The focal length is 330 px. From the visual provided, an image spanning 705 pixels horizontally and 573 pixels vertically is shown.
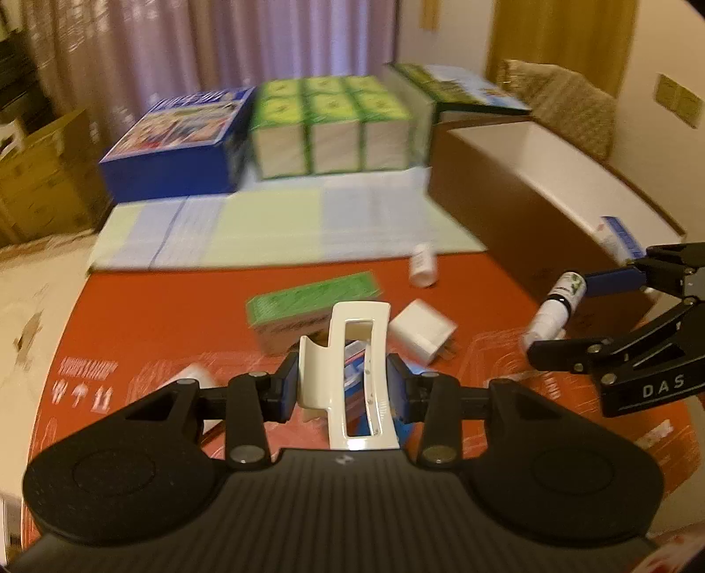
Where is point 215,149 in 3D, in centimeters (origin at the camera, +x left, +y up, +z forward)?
(18.0, 18.3, 40.8)

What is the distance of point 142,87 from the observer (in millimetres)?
1137

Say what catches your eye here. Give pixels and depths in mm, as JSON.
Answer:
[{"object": "purple curtain", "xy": [247, 39], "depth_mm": 1088}]

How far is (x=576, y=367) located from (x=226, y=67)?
61.65 inches

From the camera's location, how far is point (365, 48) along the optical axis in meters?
1.222

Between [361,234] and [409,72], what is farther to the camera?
[409,72]

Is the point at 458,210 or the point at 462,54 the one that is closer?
the point at 458,210

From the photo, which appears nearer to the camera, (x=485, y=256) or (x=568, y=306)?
(x=568, y=306)

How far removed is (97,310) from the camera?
32.5cm

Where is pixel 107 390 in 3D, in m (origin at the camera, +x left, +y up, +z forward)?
(0.243, -0.112, 0.260)

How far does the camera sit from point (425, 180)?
19.59 inches

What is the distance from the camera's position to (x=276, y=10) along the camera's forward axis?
100.7 cm

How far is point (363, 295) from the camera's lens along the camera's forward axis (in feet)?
0.925

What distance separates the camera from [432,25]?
2.556 ft

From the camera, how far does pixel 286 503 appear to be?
4.7 cm

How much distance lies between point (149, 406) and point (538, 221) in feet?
1.166

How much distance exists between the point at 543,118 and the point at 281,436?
845 millimetres
